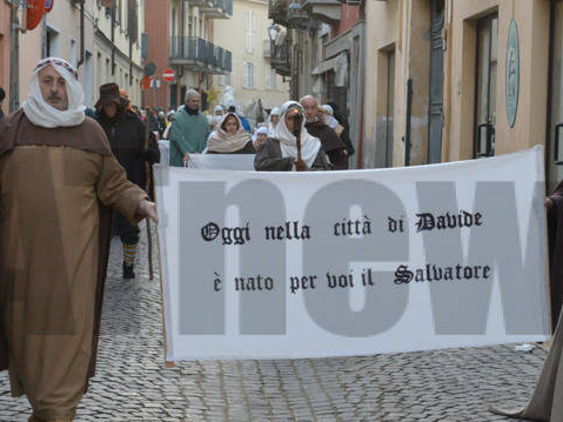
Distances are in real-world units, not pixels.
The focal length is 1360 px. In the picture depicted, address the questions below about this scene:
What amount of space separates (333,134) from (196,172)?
7.01 metres

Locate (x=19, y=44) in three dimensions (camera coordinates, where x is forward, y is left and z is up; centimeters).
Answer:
(2189, 418, 266)

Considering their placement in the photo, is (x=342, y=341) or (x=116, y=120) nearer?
(x=342, y=341)

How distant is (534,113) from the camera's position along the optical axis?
1459 cm

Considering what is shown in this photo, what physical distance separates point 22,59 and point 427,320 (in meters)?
16.8

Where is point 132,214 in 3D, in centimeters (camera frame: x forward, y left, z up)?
(666, 73, -2)

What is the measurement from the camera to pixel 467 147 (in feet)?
61.1

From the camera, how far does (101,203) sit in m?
6.81

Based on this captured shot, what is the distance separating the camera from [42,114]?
664 cm

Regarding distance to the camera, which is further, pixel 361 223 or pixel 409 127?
pixel 409 127

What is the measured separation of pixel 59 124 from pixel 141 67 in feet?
151

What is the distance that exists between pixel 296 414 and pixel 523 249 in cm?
164

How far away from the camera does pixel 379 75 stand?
2753 centimetres

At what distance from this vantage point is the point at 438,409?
7.48 meters

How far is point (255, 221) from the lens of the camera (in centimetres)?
671

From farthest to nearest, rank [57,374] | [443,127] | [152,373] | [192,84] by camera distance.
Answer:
[192,84] → [443,127] → [152,373] → [57,374]

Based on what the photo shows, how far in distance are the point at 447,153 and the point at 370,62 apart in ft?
30.7

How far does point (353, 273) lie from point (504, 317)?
0.81m

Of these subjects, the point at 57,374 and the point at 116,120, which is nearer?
the point at 57,374

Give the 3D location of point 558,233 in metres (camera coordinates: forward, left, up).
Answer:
(7.02, -1.44, -0.12)

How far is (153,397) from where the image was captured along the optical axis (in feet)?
25.7

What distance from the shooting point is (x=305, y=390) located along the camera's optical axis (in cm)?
834

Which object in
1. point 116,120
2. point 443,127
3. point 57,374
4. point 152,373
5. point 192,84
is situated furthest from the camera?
point 192,84
